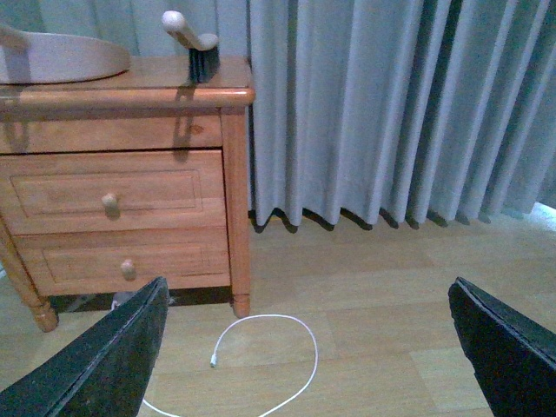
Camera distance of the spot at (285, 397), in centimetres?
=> 63.4 centimetres
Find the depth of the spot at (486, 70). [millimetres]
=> 830 millimetres
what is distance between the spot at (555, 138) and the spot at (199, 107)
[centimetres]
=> 95.3 centimetres
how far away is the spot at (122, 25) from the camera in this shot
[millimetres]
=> 774 millimetres
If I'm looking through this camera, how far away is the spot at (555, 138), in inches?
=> 36.2 inches
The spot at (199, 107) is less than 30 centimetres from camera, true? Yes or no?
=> no
